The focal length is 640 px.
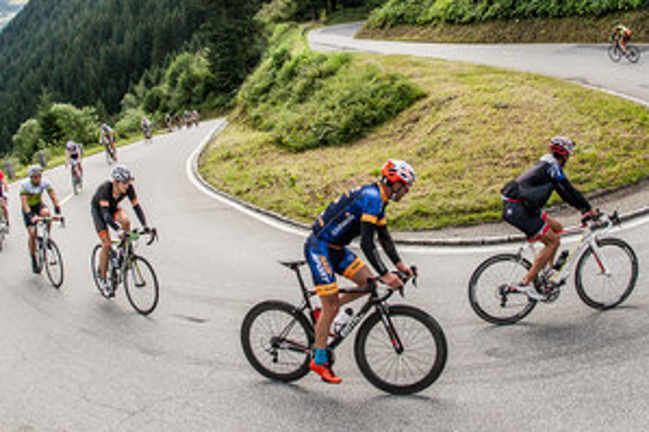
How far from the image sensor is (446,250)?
1147 cm

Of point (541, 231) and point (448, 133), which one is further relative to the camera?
point (448, 133)

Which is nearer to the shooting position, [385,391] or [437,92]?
[385,391]

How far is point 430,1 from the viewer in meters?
45.2

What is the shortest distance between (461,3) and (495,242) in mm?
32377

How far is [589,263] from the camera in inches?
345

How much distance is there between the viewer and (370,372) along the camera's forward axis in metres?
7.47

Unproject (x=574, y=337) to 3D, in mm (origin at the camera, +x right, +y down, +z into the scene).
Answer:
(2948, 1382, 8032)

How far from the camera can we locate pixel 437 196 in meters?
13.7

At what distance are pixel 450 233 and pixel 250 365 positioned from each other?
5.29 metres

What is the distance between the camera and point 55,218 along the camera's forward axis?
1297 centimetres

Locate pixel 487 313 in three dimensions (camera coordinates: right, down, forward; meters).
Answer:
(2.10, 1.21, 8.71)

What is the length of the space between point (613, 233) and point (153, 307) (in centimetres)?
790

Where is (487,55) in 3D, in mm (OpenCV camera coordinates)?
(7991, -7979, 30973)

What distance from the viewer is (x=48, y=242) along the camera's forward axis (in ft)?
41.0

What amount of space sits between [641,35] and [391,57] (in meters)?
11.1

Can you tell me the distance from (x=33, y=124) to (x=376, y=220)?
169ft

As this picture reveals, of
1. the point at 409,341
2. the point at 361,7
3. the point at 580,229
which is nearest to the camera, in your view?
the point at 409,341

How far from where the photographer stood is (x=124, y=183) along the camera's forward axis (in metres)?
10.7

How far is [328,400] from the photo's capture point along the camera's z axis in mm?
7381

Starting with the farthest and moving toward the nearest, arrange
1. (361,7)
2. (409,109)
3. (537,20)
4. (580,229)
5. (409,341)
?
(361,7) > (537,20) > (409,109) > (580,229) > (409,341)

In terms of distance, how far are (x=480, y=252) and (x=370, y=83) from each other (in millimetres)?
12955
